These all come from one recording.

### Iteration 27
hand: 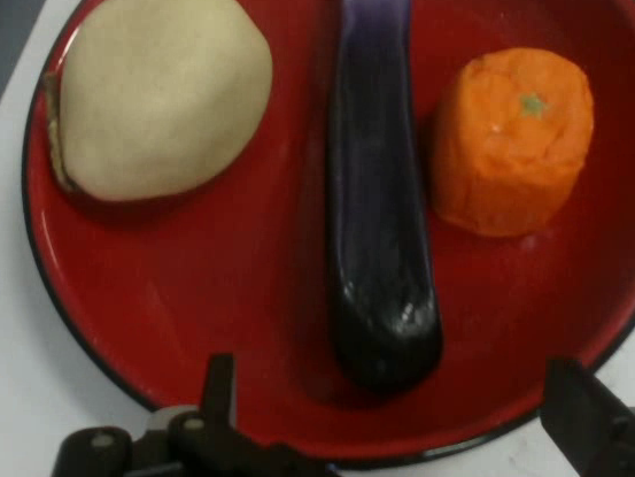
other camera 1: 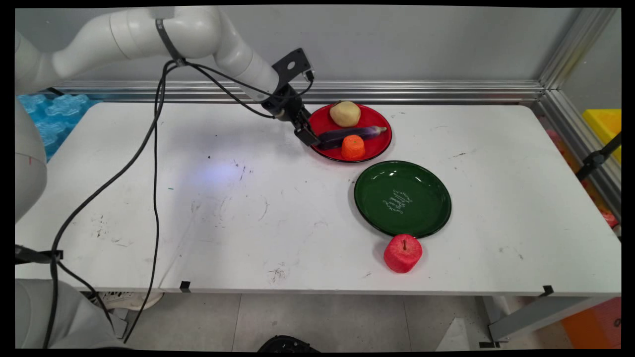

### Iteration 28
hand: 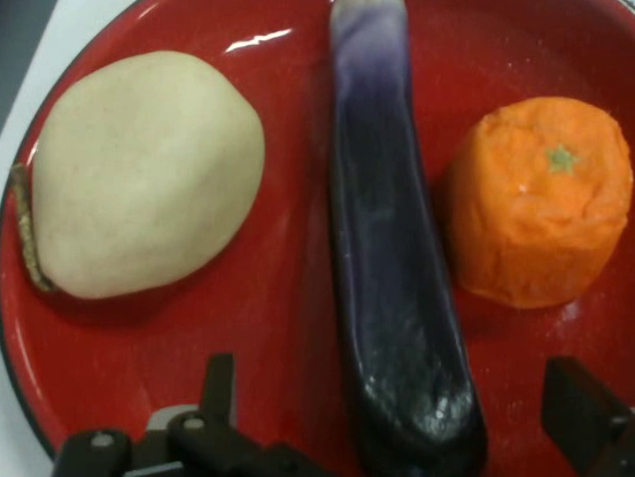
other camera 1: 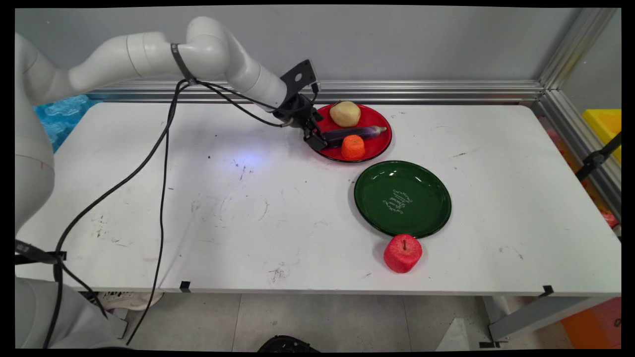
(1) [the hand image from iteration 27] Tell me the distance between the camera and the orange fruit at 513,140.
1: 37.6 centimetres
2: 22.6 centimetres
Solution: 2
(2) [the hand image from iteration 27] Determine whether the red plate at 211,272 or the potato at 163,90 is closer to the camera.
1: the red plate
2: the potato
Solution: 2
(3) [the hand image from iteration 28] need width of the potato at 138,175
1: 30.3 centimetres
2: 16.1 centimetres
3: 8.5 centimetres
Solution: 3
